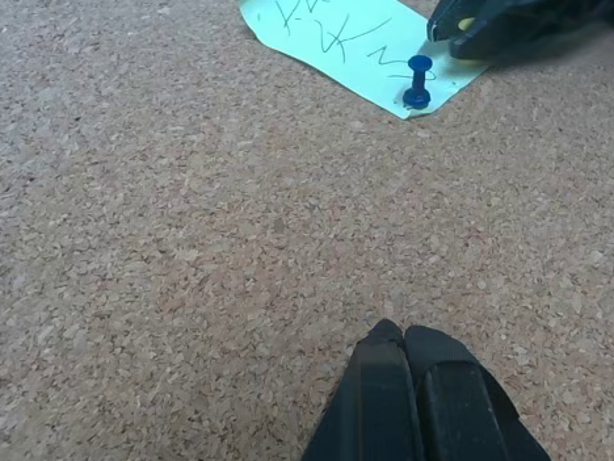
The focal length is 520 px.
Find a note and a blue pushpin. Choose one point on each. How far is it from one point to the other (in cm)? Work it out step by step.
Note: pixel (344, 28), depth ≈ 16.8 cm
Blue pushpin: pixel (417, 96), depth ≈ 14.7 cm
Gap in the image plane ≈ 3.8 cm
Depth gap = 16.8 − 14.7 = 2.1 cm
Distance = √(gap in the image plane² + depth gap²) = √(3.8² + 2.1²) = 4.3 cm
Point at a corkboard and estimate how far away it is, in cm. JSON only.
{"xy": [181, 221], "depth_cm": 11.9}
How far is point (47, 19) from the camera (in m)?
0.158
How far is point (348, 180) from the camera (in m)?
0.130
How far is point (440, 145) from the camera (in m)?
0.140
